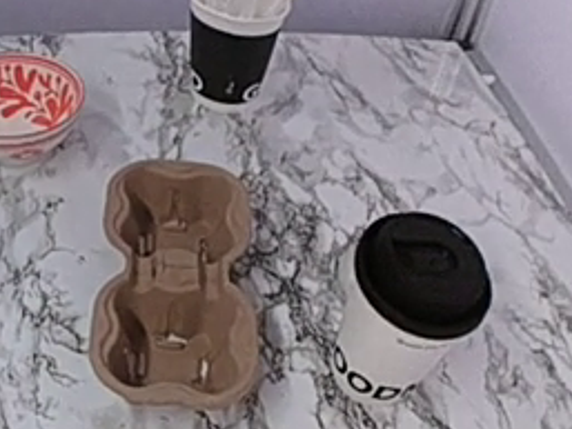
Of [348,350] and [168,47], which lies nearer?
[348,350]

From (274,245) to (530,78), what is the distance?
0.41 metres

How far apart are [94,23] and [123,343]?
1.519 ft

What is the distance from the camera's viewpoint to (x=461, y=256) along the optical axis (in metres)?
0.46

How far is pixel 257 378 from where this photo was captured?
0.51 meters

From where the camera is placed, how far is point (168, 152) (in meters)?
0.65

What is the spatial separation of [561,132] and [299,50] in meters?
0.29

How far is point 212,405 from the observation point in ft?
1.46

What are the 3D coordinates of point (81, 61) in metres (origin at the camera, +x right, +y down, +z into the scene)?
(-0.196, -0.153, 0.727)

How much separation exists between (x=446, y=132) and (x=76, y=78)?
0.37m

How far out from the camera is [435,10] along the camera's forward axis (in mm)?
938

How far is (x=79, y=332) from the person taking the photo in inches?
19.95

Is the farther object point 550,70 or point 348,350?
point 550,70

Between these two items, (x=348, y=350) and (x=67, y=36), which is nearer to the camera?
(x=348, y=350)

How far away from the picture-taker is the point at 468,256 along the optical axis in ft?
1.52

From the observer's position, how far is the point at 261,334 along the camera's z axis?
1.776ft

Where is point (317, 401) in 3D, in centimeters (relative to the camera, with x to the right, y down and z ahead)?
(2.3, 12.5, 51.3)

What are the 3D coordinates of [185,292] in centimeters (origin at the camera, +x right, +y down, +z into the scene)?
(-6.6, 5.1, 50.1)

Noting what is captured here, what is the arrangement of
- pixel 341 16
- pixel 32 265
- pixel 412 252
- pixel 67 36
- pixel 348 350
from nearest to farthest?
pixel 412 252 → pixel 348 350 → pixel 32 265 → pixel 67 36 → pixel 341 16

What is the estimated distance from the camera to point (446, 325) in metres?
0.44

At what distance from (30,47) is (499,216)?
0.48m

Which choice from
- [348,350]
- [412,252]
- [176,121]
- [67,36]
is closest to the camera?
[412,252]

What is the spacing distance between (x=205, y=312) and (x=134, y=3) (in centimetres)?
43.9
